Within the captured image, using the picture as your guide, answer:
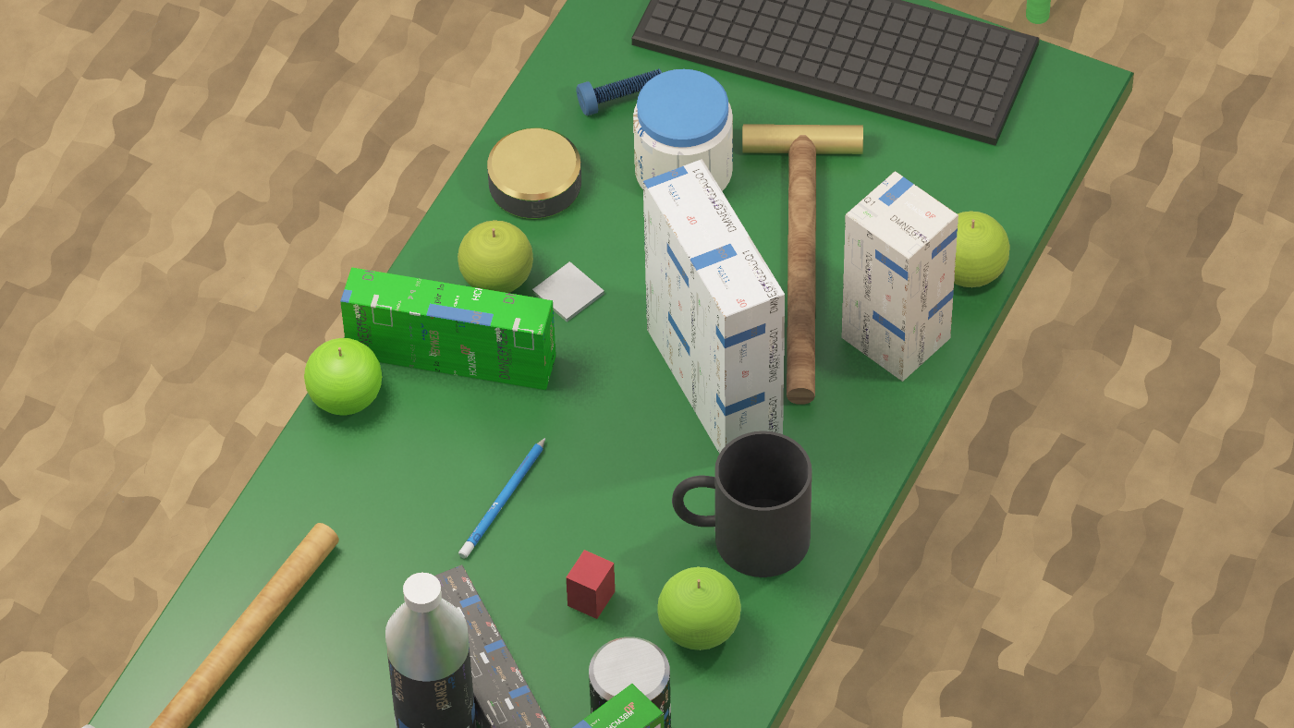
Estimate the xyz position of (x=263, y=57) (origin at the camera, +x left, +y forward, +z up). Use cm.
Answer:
(45.2, 522.4, 36.1)

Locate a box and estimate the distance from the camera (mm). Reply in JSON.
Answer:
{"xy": [451, 328], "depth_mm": 3873}

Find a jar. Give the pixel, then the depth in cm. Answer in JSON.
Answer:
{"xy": [683, 126], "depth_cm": 396.6}

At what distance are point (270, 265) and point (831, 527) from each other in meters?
1.37

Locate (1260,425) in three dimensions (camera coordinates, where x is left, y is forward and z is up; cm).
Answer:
(-67.6, 488.5, -6.8)

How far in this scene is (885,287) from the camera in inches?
150.89

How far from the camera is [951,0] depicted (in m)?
5.26

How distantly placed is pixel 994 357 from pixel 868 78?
901 mm

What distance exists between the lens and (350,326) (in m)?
3.90

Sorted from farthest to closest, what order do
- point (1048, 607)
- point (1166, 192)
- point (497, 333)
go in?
point (1166, 192)
point (1048, 607)
point (497, 333)

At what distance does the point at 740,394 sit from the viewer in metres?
3.79

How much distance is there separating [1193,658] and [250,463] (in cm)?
105.2

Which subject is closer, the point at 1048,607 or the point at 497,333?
the point at 497,333

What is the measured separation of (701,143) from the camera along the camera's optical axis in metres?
3.97

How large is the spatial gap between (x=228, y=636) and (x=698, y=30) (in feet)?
2.58

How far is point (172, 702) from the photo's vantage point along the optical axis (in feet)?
12.15

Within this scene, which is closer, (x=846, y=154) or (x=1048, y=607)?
(x=846, y=154)

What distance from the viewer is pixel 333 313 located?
16.398 ft

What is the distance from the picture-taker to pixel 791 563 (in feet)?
12.44
